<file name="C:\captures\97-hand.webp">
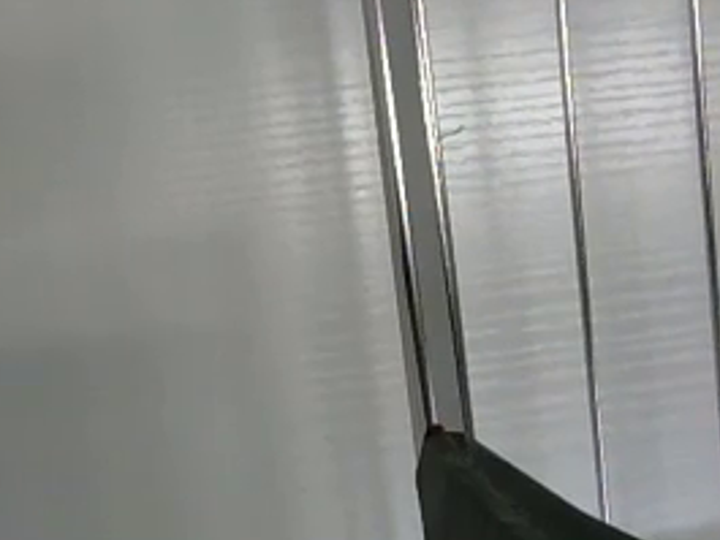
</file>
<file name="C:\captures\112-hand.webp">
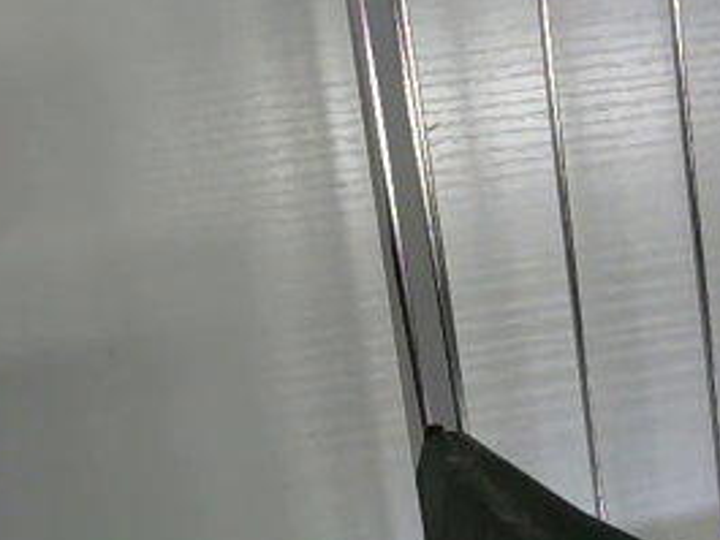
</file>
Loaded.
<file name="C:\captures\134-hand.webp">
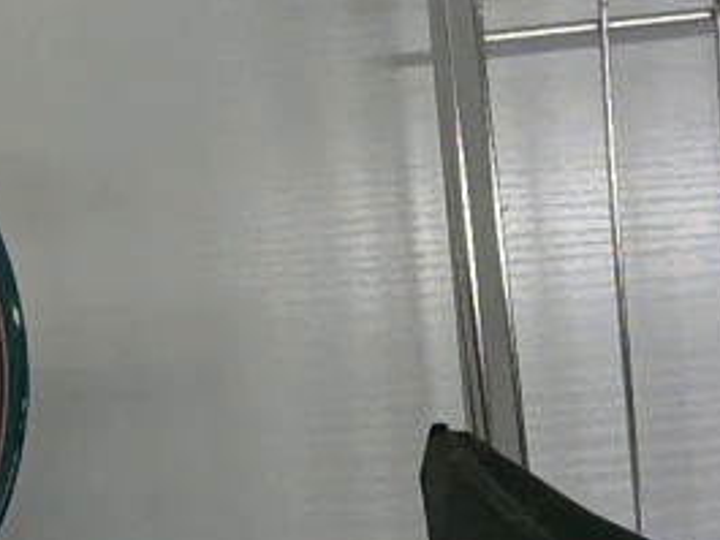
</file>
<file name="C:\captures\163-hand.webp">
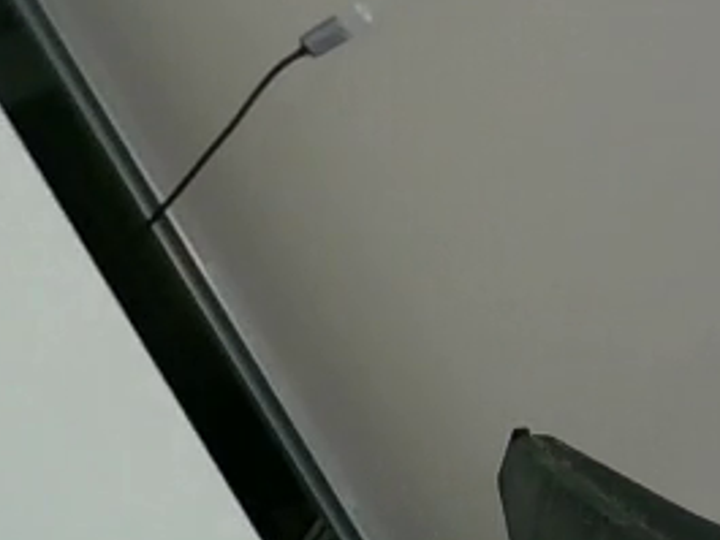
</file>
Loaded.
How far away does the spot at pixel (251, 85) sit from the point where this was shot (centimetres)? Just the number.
86
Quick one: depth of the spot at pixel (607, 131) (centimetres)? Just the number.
79
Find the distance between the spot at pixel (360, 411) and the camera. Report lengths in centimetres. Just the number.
92
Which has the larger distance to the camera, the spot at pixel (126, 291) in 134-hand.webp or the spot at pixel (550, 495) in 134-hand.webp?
spot at pixel (126, 291) in 134-hand.webp
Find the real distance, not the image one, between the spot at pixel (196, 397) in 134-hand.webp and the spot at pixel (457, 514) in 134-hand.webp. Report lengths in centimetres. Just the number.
16
